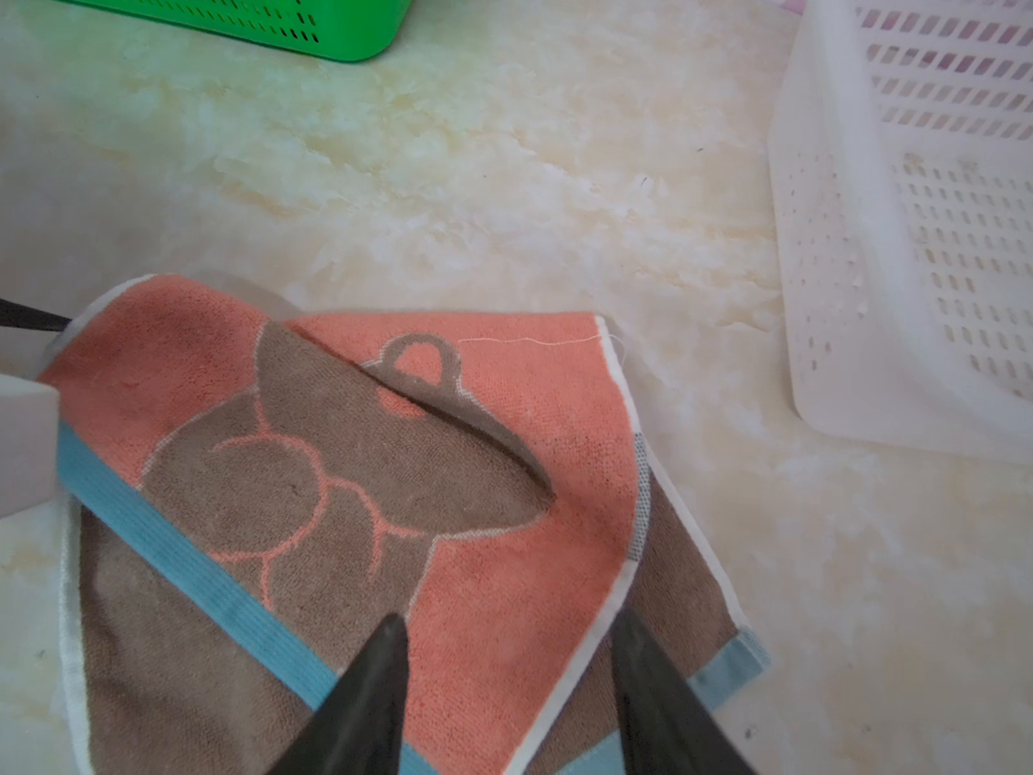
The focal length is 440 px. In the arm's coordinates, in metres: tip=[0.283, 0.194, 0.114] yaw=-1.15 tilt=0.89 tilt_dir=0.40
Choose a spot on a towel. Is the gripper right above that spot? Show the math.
Towel: pixel (496, 537)
Spot straight below the gripper: (498, 618)
Gap right in the image ≈ -0.001 m
Gap up in the image ≈ 0.028 m
Image right, in the arm's axes = (cos(yaw), sin(yaw)) = (cos(-1.15), sin(-1.15)) = (0.408, -0.913)
Image up, in the arm's axes = (-sin(yaw), cos(yaw)) = (0.913, 0.408)
Move = gap right × image right + gap up × image up = -0.001 × (0.408, -0.913) + 0.028 × (0.913, 0.408) = (0.025, 0.012) m
Goal = tip + move = (0.283, 0.194) + (0.025, 0.012) = (0.308, 0.206) m
Length of the move = √(0.025² + 0.012²) = 0.028 m
Lined up (within 0.02 m)? 0.028 ≥ 0.02, so no
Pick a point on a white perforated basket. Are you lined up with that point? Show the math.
White perforated basket: pixel (964, 268)
Spot straight below the gripper: (498, 618)
Gap right in the image ≈ 0.267 m
Gap up in the image ≈ 0.166 m
Image right, in the arm's axes = (cos(yaw), sin(yaw)) = (cos(-1.15), sin(-1.15)) = (0.408, -0.913)
Image up, in the arm's axes = (-sin(yaw), cos(yaw)) = (0.913, 0.408)
Move = gap right × image right + gap up × image up = 0.267 × (0.408, -0.913) + 0.166 × (0.913, 0.408) = (0.260, -0.176) m
Goal = tip + move = (0.283, 0.194) + (0.260, -0.176) = (0.543, 0.018) m
Length of the move = √(0.260² + (-0.176)²) = 0.314 m
Lined up (within 0.02 m)? 0.314 ≥ 0.02, so no
